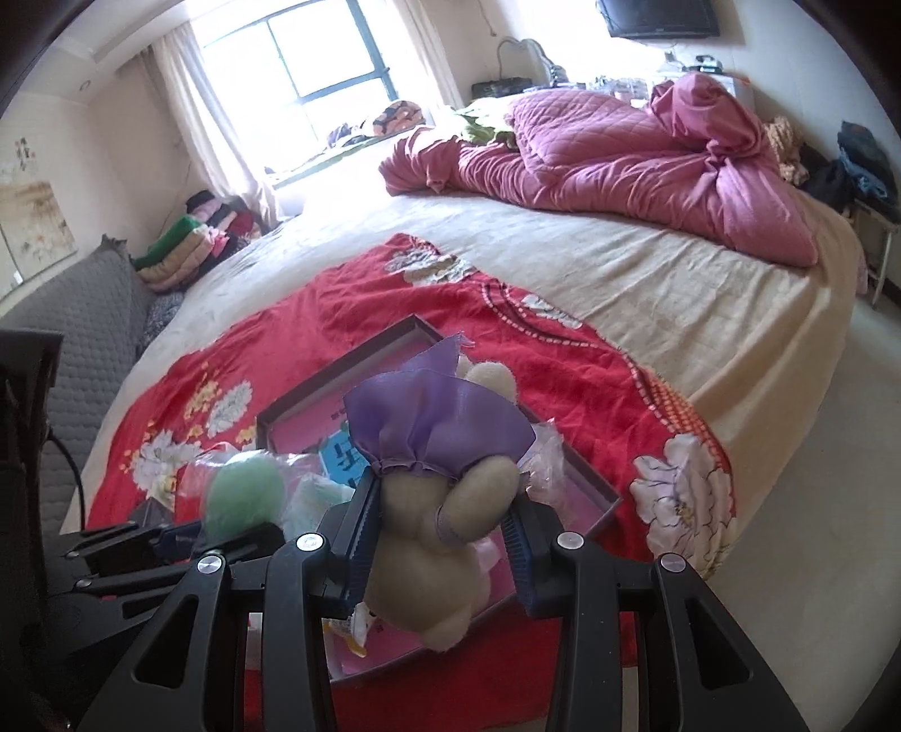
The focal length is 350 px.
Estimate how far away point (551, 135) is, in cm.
60.0
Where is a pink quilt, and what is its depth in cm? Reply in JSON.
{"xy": [690, 164], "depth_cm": 41.7}
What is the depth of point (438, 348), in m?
0.119
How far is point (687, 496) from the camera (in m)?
0.188
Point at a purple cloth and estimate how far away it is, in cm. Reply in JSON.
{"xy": [417, 418], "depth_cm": 10.5}
